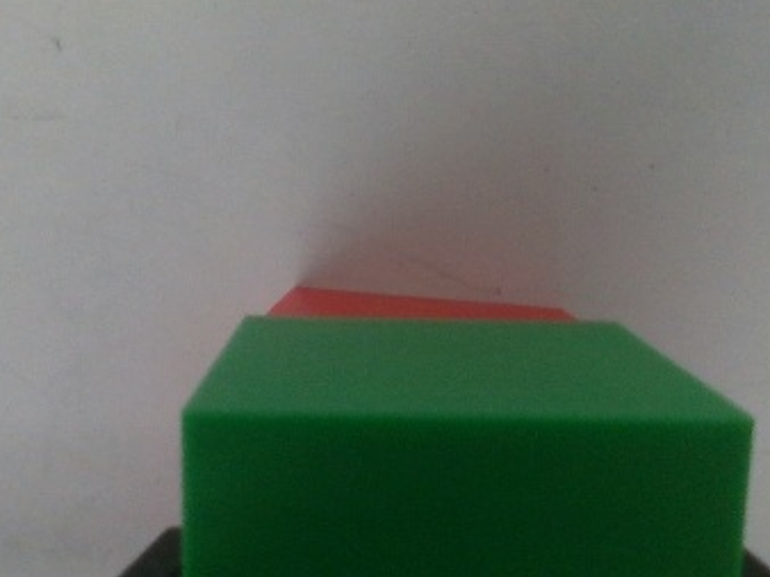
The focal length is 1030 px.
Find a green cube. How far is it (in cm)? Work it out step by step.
Position in the image: (465, 539)
Opposite edges: (183, 530), (741, 530)
Apparent size = 741 − 183 = 558 px
Physical size ≈ 5.2 cm
Distance from the camera = focal length × physical size / apparent size = 1030 × 5.2 / 558 = 9.6 cm
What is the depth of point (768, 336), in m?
0.18
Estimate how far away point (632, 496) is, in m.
0.09
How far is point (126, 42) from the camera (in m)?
0.18
